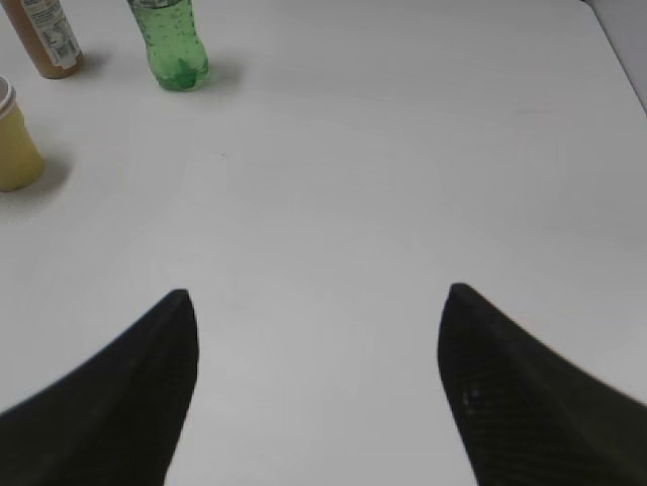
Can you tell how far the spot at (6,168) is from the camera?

Close to 427 millimetres.

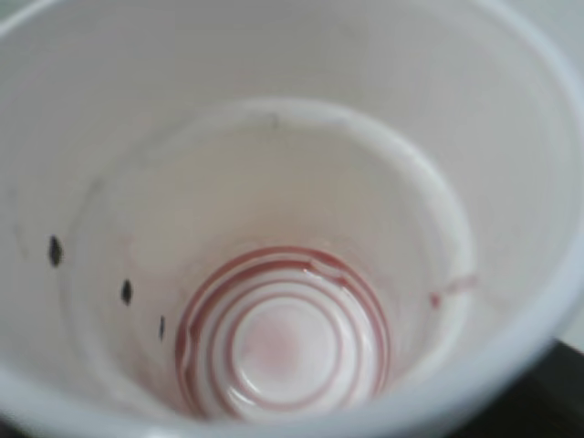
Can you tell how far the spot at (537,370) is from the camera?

Close to 71 millimetres.

